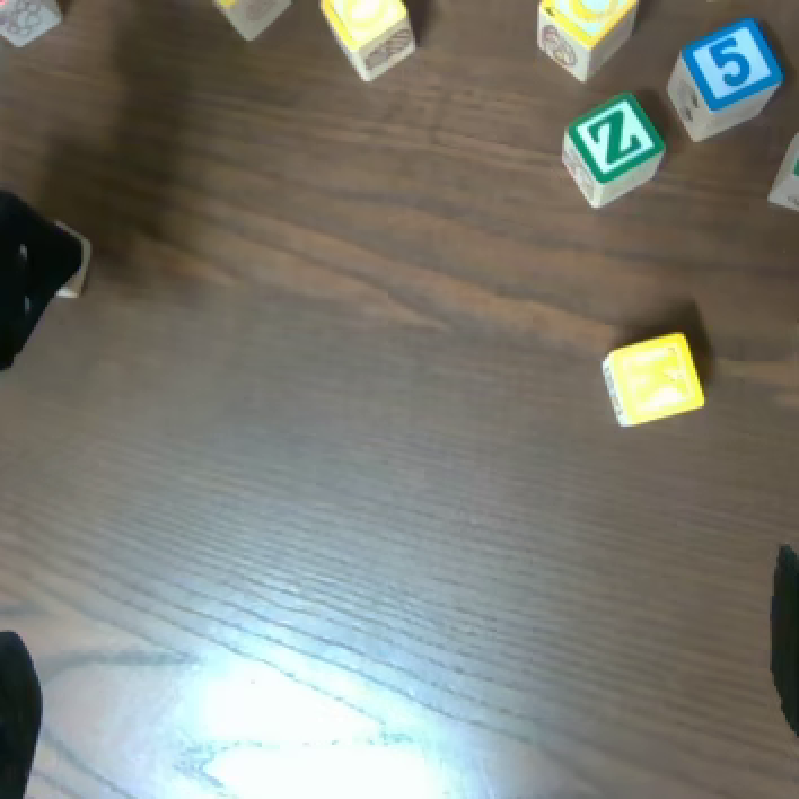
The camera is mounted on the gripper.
Lateral offset, tool tip to the yellow cube near <651, 375>, in inches? Just the number. Use signs: + is left. Answer: -4.1
left/right + up/down from the gripper axis to the blue-lettered block near <727, 80>
(Unit: inches) Just the number. Count left and down as positive. Answer: (-5.3, -2.7)
if the hand moves 20 inches straight ahead, does it still fall short of the blue-lettered block near <727, 80> Answer: no
